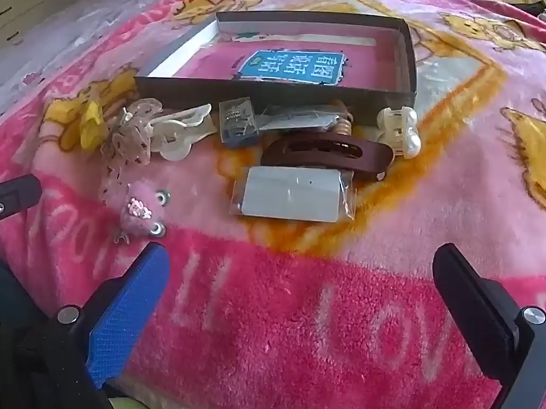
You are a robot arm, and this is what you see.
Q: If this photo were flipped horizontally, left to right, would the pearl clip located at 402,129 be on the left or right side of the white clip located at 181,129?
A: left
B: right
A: A
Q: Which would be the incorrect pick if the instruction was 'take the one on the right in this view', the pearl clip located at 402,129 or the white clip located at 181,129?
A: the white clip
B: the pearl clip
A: A
